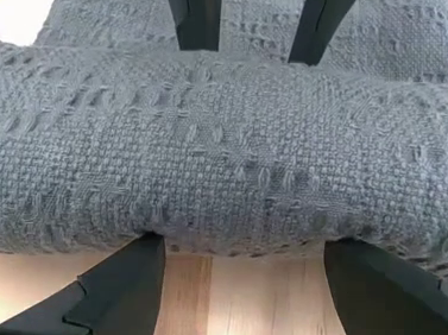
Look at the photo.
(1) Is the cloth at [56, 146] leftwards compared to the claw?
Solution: yes
